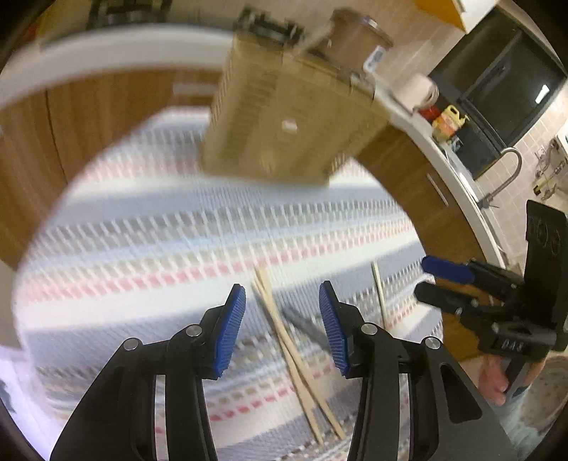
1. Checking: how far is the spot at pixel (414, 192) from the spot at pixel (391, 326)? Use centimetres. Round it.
72 cm.
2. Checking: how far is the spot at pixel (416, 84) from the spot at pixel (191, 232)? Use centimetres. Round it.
122 cm.
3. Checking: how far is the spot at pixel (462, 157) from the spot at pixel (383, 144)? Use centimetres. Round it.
75 cm.
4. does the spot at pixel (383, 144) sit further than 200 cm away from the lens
Nope.
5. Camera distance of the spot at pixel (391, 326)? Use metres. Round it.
0.25 m.
